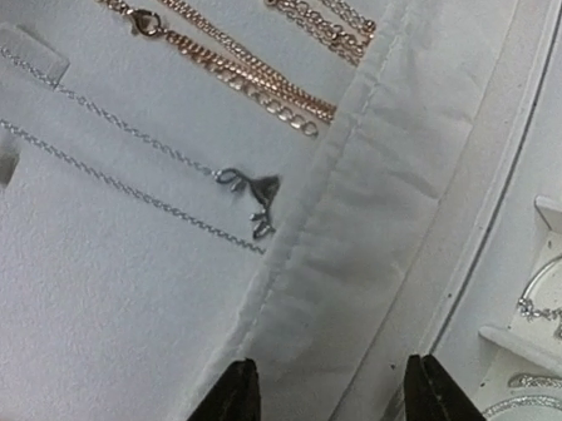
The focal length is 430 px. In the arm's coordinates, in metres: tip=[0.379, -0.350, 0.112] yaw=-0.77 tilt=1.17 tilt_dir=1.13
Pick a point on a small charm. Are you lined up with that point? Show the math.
Small charm: at (265, 188)
Spot straight below the gripper: (462, 386)
Error right in the image ≈ -0.009 m
Error up in the image ≈ 0.048 m
Image right, in the arm's axes = (cos(yaw), sin(yaw)) = (cos(-0.77), sin(-0.77)) = (0.718, -0.696)
Image up, in the arm's axes = (-sin(yaw), cos(yaw)) = (0.696, 0.718)
Move = error right × image right + error up × image up = -0.009 × (0.718, -0.696) + 0.048 × (0.696, 0.718) = (0.027, 0.041) m
New position = tip + move = (0.379, -0.350) + (0.027, 0.041) = (0.406, -0.309) m
Distance to move = √(0.027² + 0.041²) = 0.049 m
Lined up (within 0.02 m)? 0.049 ≥ 0.02, so no
